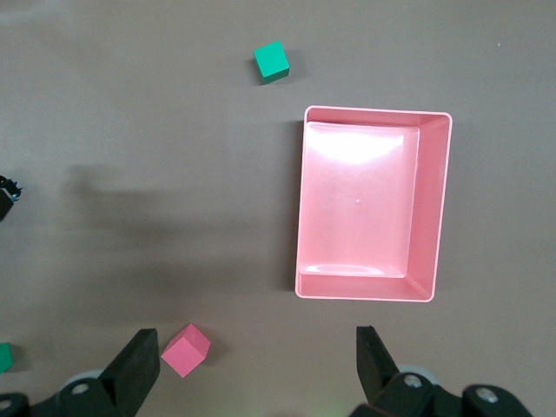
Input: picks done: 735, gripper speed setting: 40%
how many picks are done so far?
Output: 735 picks
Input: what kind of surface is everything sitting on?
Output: plain smooth grey surface
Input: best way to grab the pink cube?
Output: align jaws with two opposite faces
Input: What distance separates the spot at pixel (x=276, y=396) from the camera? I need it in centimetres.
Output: Estimated at 70.9 centimeters.
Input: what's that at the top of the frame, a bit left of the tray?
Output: It's a small green cube.
